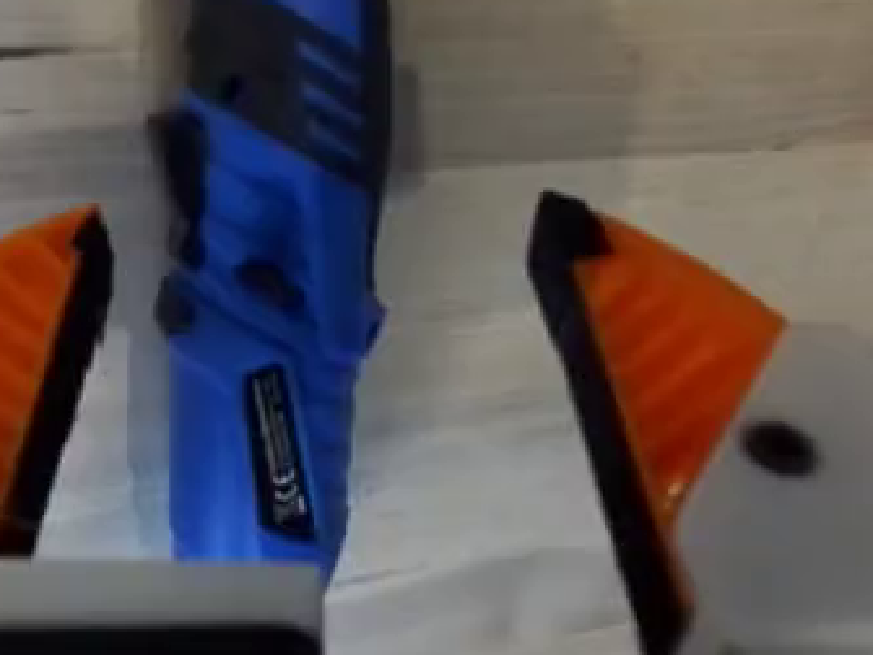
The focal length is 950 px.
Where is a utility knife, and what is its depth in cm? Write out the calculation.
Pixel: (263, 198)
Edges: (173, 205), (381, 210)
Apparent size = √((381 - 173)² + (210 - 205)²) = 208 px
Actual size ≈ 4.8 cm
Depth = focal length × actual size / apparent size = 950 × 4.8 / 208 = 21.9 cm
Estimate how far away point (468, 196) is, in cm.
27.1
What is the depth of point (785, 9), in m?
0.281
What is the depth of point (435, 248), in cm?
27.4
